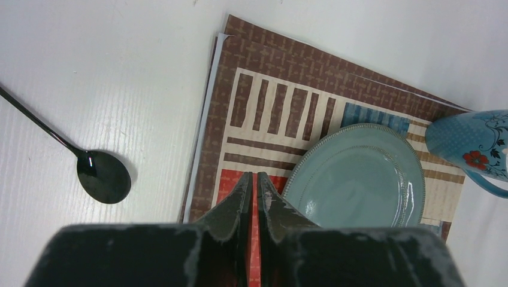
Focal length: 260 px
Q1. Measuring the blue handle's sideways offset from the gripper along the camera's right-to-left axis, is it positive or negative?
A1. Negative

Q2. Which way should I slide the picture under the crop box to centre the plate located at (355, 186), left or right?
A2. Left

